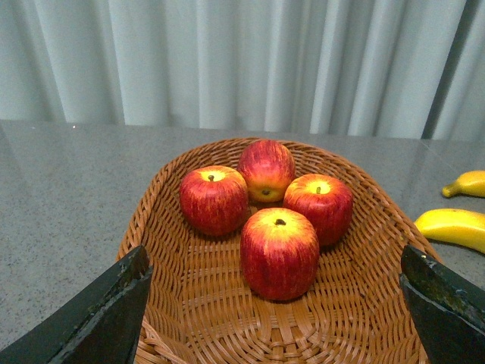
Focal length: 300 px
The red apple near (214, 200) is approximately 6.8 centimetres in width.
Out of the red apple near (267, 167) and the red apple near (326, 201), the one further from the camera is the red apple near (267, 167).
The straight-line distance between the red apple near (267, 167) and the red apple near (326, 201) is 8.1 centimetres.
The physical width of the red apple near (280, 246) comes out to 6.4 centimetres.
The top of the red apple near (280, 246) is 7.2 centimetres above the table.
